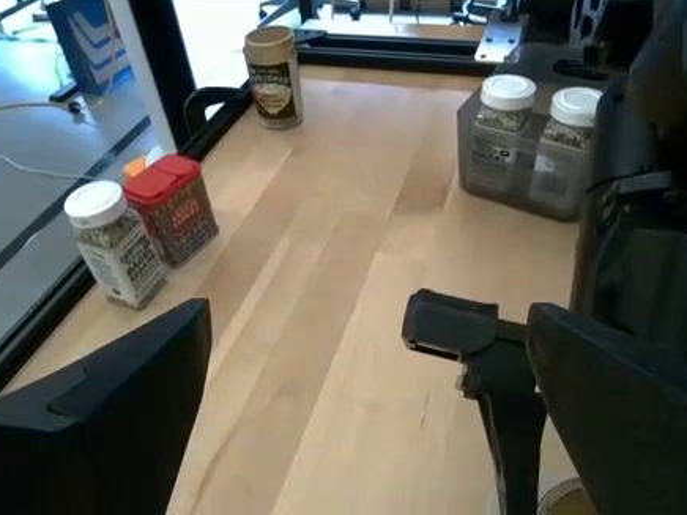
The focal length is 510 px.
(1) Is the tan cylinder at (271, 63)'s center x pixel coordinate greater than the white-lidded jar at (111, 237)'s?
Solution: Yes.
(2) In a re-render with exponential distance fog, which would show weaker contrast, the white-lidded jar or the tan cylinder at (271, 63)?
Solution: The tan cylinder.
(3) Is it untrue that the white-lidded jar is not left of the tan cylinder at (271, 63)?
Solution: Yes.
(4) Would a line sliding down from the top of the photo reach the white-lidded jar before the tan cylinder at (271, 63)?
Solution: No.
